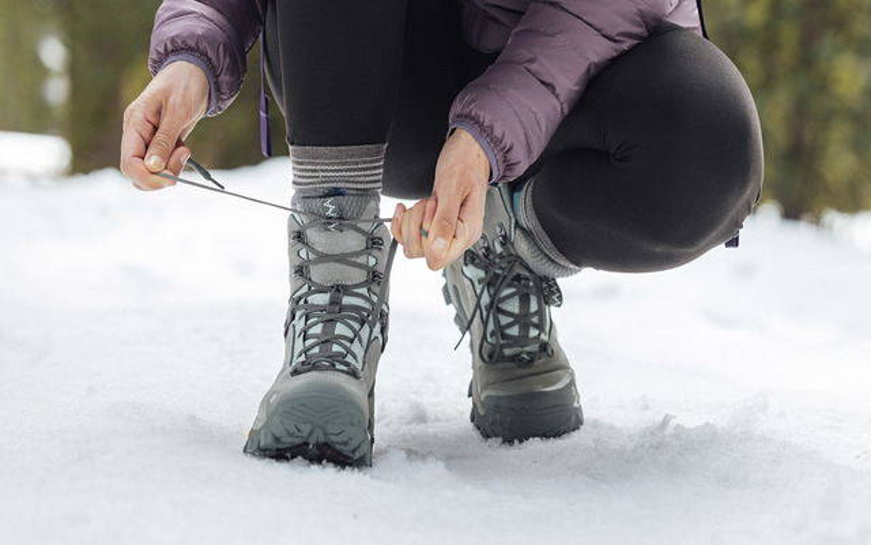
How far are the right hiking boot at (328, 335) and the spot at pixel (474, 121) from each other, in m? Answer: 0.21 meters
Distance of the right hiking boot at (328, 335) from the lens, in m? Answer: 1.16 meters
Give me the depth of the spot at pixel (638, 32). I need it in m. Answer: 1.22 meters
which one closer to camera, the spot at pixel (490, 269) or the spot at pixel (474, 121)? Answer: The spot at pixel (474, 121)
